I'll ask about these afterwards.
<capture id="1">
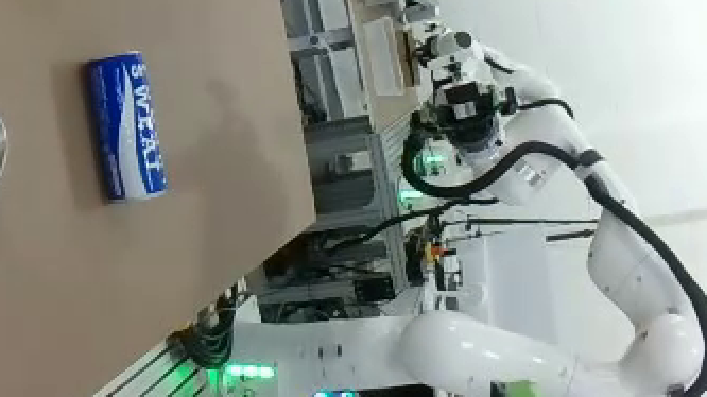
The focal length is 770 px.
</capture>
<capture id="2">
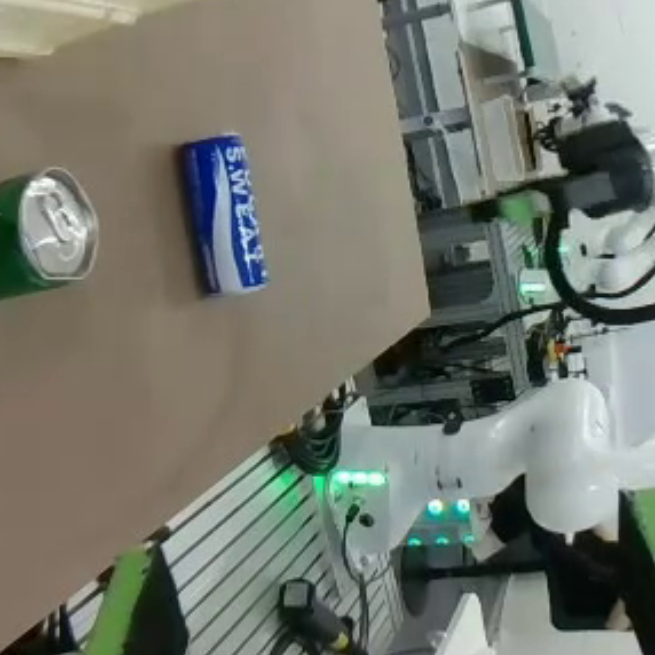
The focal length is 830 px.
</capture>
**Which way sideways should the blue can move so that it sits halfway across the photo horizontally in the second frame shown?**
right

